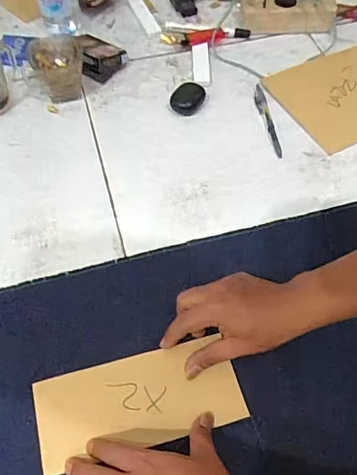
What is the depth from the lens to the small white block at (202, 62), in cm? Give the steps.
Edge pixels: (201, 43), (204, 86)
Real span across the line of sight ≈ 7.0 cm
Span in pixels = √((204 - 201)² + (86 - 43)²) = 43 px
Focal length ≈ 430 px
Depth = focal length · real span / span in pixels = 430 · 7.0 / 43 = 70.0 cm
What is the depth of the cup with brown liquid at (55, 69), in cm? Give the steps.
Edge pixels: (57, 35), (57, 103)
Real span across the line of sight ≈ 10.3 cm
Span in pixels = 103 - 35 = 68 px
Depth = focal length · real span / span in pixels = 430 · 10.3 / 68 = 65.1 cm
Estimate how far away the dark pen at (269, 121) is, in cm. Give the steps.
Edge pixels: (256, 84), (279, 159)
Real span across the line of sight ≈ 11.5 cm
Span in pixels = √((279 - 256)² + (159 - 84)²) = 78 px
Depth = focal length · real span / span in pixels = 430 · 11.5 / 78 = 63.4 cm
